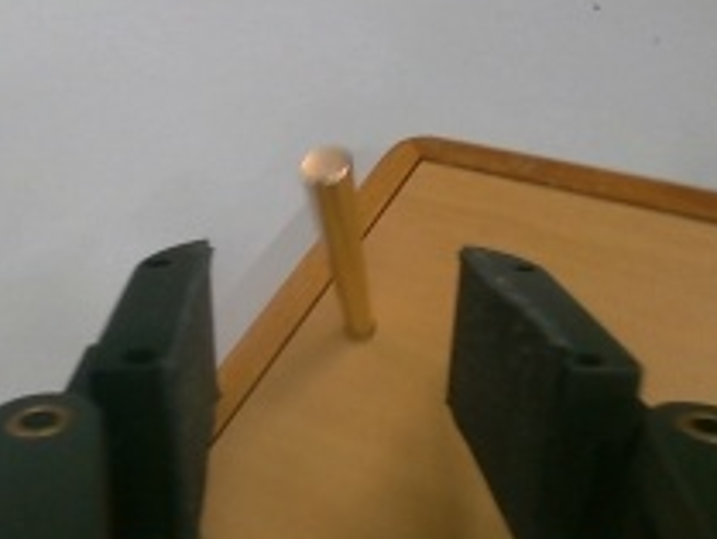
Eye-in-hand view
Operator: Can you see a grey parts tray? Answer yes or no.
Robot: No.
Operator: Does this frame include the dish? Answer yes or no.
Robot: No.
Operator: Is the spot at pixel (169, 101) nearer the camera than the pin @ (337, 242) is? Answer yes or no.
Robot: No.
